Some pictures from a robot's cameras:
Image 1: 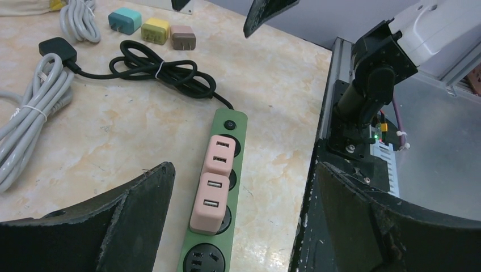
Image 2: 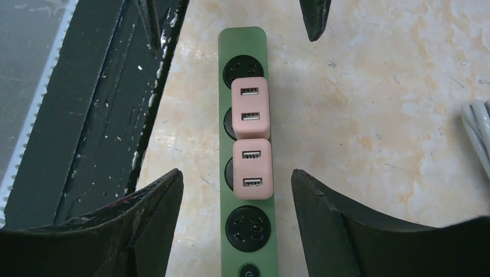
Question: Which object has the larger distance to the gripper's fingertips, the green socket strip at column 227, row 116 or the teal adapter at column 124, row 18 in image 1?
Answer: The teal adapter.

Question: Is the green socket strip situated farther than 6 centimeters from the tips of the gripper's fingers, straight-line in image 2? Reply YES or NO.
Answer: YES.

